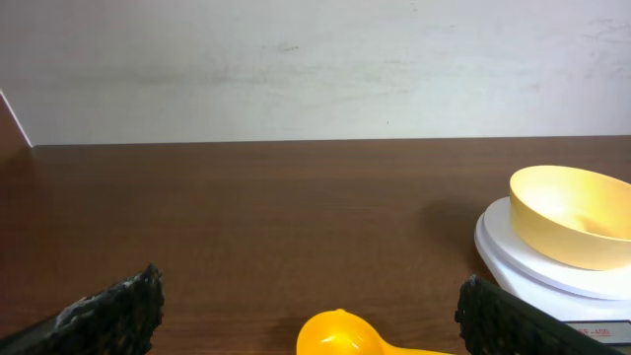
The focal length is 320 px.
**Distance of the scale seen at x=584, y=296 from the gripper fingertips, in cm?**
29.3 centimeters.

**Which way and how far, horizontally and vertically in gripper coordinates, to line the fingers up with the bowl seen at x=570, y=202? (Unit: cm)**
27.1 centimeters right; 10.0 centimeters down.

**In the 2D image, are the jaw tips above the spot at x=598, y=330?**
Yep.

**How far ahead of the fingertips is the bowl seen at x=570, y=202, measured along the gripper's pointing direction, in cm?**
22.2 centimeters.

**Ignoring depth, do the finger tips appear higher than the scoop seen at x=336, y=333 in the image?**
Yep.

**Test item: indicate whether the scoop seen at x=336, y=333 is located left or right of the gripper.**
Right.

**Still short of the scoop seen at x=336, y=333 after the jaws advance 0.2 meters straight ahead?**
Nope.

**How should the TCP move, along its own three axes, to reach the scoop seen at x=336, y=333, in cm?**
1.6 centimeters right; 14.3 centimeters down; 9.7 centimeters forward.

